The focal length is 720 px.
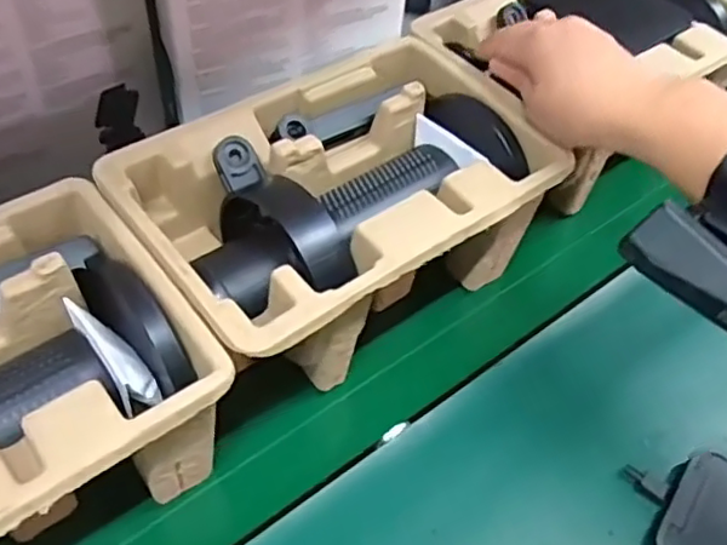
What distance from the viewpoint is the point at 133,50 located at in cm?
42.8

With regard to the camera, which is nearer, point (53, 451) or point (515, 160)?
point (53, 451)

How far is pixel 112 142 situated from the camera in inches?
18.03

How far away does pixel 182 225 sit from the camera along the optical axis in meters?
0.400

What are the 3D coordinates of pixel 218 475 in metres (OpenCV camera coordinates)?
(-0.078, 0.110, 0.388)

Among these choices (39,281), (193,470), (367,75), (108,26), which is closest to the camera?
(39,281)

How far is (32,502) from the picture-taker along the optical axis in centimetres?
25.9

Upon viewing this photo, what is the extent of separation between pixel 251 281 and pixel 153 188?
0.080 meters

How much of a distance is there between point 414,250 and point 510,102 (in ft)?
0.462

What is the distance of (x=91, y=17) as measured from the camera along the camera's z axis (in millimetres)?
395

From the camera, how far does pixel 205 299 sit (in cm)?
32.1

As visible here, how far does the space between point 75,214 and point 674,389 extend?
0.358 m

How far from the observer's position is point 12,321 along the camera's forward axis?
33.3 centimetres

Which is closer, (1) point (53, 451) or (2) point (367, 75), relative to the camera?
(1) point (53, 451)

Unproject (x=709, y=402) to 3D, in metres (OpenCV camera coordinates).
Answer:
(0.208, 0.078, 0.431)

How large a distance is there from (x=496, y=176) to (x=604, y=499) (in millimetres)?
185

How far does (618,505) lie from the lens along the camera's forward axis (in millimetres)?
387

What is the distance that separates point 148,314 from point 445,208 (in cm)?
15.6

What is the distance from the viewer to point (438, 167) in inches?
16.78

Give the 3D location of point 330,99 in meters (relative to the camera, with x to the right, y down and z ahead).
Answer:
(-0.020, -0.106, 0.439)

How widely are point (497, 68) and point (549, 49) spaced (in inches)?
2.37

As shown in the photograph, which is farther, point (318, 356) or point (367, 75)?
point (367, 75)

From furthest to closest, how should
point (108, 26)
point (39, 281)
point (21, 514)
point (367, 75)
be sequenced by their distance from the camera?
point (367, 75) → point (108, 26) → point (39, 281) → point (21, 514)
